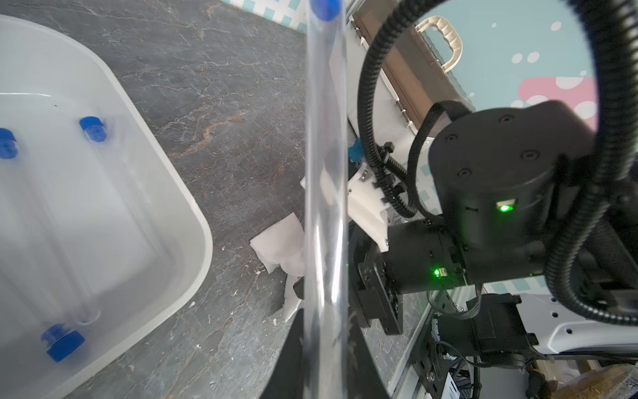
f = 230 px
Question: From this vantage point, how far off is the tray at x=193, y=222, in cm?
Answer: ~19 cm.

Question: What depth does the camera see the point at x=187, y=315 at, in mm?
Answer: ~211 mm.

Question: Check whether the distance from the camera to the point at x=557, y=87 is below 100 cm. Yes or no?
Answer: Yes.

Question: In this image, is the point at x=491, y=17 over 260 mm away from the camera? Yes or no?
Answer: Yes.

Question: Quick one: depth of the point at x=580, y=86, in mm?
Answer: ~427 mm.

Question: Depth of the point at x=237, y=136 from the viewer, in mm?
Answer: ~333 mm.

